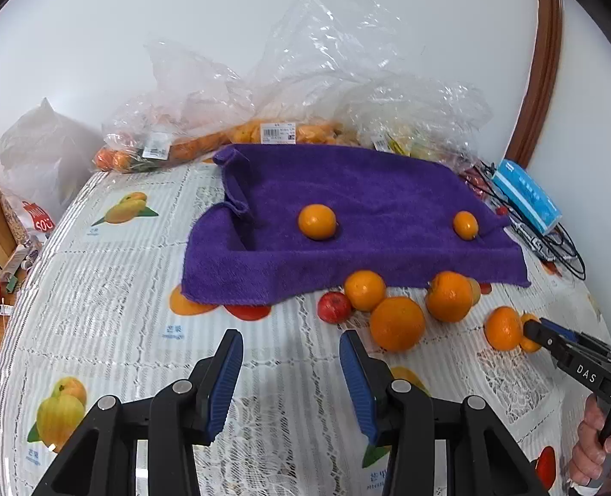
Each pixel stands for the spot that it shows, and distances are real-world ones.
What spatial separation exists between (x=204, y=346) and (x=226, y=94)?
26.8 centimetres

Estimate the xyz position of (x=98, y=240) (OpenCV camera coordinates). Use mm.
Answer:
(-220, -14, 217)

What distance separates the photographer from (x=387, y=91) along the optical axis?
313 millimetres

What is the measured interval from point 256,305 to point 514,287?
1.000 feet

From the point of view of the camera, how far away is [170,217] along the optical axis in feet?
0.83

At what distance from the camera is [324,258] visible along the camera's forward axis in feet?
0.63

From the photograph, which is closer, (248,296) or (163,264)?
(248,296)

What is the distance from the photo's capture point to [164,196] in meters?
0.28

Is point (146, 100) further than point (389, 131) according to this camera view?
No

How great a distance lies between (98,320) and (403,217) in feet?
1.08

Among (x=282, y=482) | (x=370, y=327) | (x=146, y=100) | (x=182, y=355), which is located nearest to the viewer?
(x=282, y=482)

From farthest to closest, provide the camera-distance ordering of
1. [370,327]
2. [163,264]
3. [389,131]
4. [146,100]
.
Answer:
[389,131] > [146,100] > [163,264] > [370,327]

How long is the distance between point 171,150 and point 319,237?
0.793ft

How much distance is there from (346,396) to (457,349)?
0.356ft

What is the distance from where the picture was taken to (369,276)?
0.19 m

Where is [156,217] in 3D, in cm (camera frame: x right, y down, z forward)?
(-16.1, -3.6, 25.3)

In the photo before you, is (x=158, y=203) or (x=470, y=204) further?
(x=470, y=204)

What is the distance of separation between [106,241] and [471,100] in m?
0.45

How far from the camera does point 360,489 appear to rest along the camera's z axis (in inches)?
3.97

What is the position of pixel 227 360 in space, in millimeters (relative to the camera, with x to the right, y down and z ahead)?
(-29, 41, 87)

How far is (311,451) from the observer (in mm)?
119

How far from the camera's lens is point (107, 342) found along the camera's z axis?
0.15m

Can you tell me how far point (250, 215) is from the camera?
22.6 centimetres
